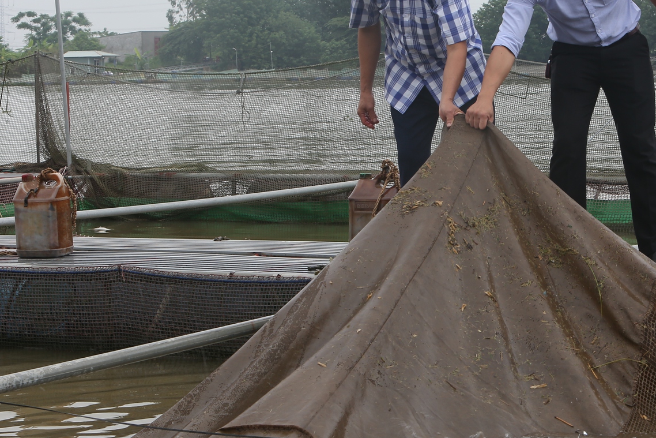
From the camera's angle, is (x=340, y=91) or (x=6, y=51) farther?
(x=6, y=51)

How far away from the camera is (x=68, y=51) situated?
268 ft

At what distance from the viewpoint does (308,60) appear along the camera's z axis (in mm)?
79713

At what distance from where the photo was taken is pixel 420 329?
2.96m

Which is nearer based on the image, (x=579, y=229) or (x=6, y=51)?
(x=579, y=229)

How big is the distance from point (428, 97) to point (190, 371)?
191 cm

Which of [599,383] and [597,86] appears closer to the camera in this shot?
[599,383]

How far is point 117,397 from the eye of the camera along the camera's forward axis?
4.52 metres

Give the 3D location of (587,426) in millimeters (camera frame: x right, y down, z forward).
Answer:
(793, 633, 2869)

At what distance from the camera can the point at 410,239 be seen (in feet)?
10.3

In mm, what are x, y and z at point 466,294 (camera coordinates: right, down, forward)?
(450, 246, 3088)

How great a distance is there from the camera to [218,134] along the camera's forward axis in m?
11.9

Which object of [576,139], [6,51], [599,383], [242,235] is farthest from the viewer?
[6,51]

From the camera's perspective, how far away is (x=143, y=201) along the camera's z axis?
1088cm

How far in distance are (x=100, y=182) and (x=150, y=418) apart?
282 inches

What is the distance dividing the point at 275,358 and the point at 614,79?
196 cm

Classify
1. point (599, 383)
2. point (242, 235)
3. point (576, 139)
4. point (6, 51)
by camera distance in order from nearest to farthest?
point (599, 383) → point (576, 139) → point (242, 235) → point (6, 51)

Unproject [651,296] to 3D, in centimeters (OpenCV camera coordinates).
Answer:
(106, 26, 305)

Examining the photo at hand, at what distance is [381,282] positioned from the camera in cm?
309

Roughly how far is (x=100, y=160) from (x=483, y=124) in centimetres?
861

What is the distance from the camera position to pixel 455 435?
2.80 metres

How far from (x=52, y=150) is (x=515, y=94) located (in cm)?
532

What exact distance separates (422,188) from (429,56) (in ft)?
3.85
